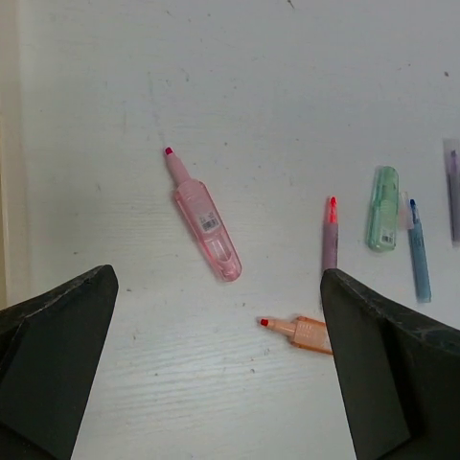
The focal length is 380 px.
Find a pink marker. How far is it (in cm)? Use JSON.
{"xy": [192, 195], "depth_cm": 29.8}
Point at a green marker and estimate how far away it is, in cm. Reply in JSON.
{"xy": [383, 211], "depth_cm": 36.4}
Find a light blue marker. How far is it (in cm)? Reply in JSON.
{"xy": [415, 235], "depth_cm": 38.1}
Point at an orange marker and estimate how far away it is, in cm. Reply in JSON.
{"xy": [307, 333], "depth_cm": 32.0}
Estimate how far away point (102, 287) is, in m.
0.137
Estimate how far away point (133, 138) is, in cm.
29.9
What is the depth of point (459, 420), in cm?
6.2
